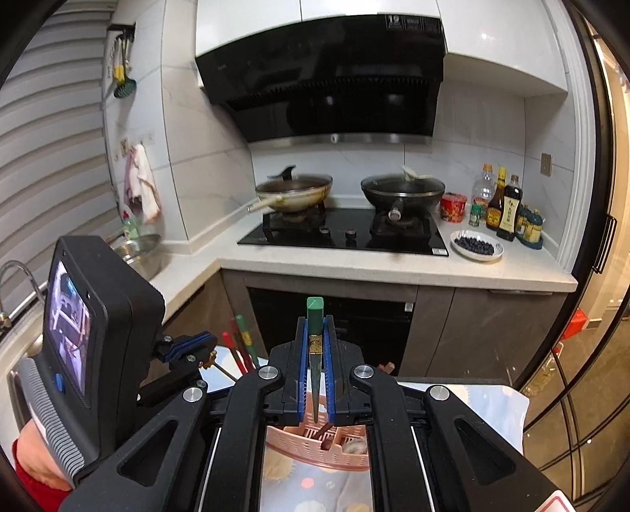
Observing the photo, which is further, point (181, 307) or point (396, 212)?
point (181, 307)

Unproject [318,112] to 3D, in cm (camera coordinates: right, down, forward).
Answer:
(0.8, -65.3, 90.5)

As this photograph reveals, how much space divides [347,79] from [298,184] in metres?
0.450

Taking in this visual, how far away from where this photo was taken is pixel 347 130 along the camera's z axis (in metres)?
0.963

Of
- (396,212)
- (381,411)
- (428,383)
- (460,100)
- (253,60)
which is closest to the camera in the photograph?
(381,411)

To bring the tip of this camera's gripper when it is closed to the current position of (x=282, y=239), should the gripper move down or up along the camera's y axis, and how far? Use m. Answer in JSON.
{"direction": "up", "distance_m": 0.132}

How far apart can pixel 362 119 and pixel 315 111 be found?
20.4 centimetres

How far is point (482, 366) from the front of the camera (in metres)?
0.778

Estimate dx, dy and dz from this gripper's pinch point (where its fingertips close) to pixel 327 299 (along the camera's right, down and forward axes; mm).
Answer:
(36, 78, 676)

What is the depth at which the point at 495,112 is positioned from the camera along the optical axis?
75.0 cm

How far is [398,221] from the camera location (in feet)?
2.921

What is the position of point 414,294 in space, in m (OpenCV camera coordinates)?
(0.297, 0.089, 0.702)

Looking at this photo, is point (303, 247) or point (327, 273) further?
point (303, 247)

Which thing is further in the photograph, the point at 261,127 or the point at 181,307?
the point at 261,127

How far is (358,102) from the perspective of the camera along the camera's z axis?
0.825 m

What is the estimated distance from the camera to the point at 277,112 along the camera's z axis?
92.2cm

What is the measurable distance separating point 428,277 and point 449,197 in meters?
0.512

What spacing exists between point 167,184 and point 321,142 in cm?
70.8

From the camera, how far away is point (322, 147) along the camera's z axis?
1099mm

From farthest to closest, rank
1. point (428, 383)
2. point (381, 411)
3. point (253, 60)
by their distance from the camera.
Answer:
point (253, 60)
point (428, 383)
point (381, 411)

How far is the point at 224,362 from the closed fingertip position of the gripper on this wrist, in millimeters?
442

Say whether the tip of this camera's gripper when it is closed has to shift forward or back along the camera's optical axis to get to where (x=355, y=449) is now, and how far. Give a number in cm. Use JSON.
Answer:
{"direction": "forward", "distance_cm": 15.8}

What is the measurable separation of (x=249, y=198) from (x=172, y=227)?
0.509m

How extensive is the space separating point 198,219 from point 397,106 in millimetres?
923

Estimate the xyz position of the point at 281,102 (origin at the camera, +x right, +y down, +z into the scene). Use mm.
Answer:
(-149, -695, 876)

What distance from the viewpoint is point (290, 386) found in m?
0.076

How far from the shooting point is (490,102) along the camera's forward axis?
2.408 feet
